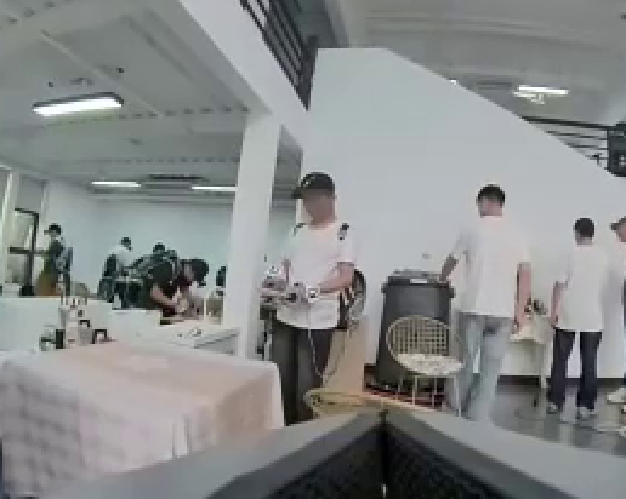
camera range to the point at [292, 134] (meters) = 3.590
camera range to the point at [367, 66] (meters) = 3.895
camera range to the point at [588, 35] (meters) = 4.486
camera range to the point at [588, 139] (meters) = 4.510
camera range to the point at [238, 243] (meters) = 3.001
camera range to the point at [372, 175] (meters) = 3.655
